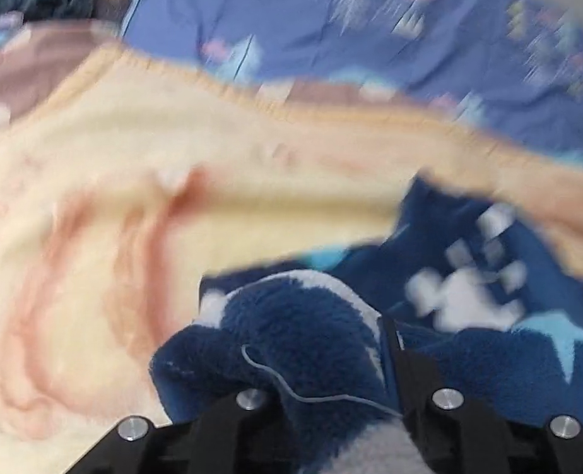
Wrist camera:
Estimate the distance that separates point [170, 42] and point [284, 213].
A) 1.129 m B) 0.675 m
B)
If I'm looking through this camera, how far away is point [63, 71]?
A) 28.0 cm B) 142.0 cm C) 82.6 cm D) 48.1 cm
D)
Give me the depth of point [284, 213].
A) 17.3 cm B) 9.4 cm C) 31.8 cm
C)
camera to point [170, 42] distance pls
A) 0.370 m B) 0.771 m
B)
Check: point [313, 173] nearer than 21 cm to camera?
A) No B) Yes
A)
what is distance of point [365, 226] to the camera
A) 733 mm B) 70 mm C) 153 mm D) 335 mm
D)
